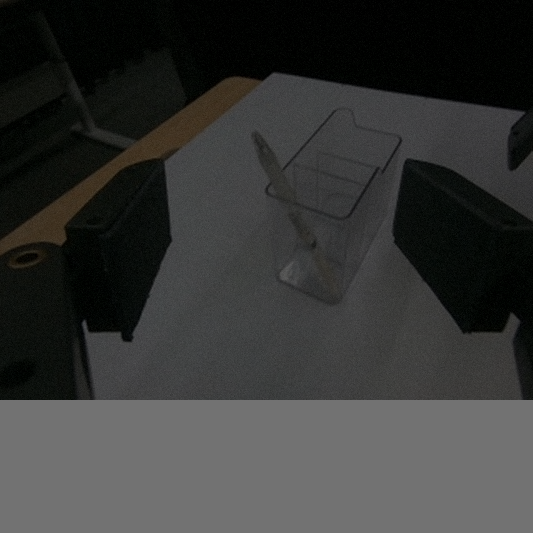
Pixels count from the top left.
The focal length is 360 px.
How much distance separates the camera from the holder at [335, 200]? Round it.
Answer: Roughly 28 cm
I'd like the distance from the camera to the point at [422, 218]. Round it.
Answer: Roughly 10 cm
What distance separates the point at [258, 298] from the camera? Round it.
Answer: Roughly 31 cm
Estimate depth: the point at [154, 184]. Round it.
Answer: Roughly 10 cm
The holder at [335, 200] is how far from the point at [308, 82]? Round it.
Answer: Roughly 37 cm
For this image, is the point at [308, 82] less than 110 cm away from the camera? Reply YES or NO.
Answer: YES
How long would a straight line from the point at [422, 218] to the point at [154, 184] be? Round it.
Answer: Roughly 7 cm
